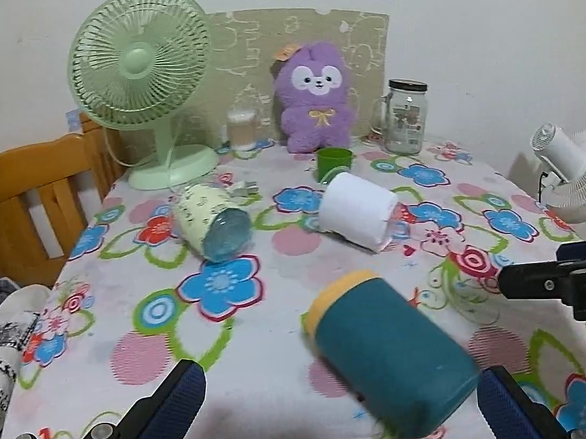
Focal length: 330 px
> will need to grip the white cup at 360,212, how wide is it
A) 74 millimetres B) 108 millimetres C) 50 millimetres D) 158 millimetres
A) 74 millimetres
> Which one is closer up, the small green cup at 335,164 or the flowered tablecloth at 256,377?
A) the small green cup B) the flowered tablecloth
B) the flowered tablecloth
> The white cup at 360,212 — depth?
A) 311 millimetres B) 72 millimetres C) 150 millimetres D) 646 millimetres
A) 311 millimetres
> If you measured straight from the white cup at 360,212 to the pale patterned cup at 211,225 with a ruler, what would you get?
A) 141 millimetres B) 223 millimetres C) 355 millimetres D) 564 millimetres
A) 141 millimetres
